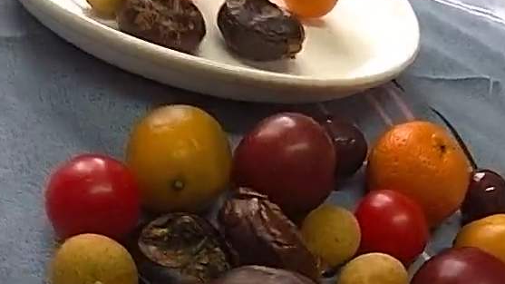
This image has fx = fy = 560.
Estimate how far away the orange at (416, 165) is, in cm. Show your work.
True span ~ 4.4 cm
Endpoints: (376, 140), (464, 195)
Span in pixels = sqrt((464 - 376)**2 + (195 - 140)**2) = 104 px
Distance from the camera = focal length * true span / span in pixels = 560 * 4.4 / 104 = 23.7 cm
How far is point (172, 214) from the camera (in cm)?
17.6
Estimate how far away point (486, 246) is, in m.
0.21
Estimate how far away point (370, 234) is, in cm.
20.4
